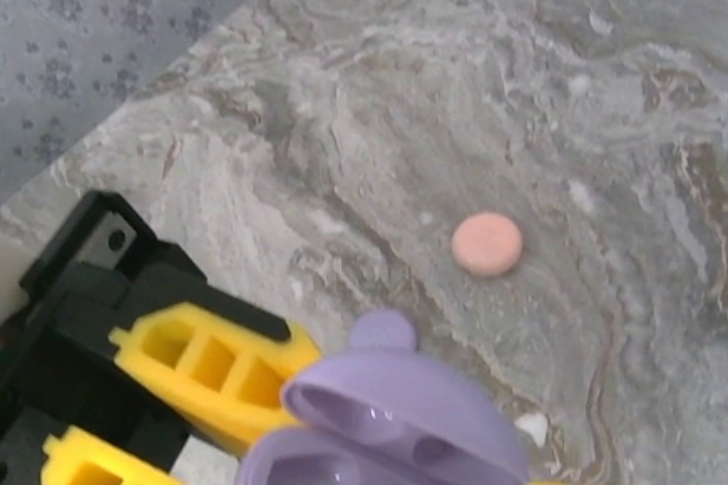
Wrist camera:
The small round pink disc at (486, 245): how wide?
approximately 4.7 cm
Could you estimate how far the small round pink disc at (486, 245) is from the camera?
approximately 46.8 cm
